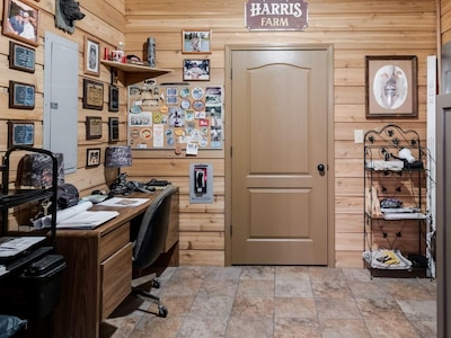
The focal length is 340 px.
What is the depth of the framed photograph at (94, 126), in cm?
265.6
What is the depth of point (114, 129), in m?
2.963
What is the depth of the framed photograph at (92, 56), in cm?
264.6
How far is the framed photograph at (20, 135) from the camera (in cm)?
189.4
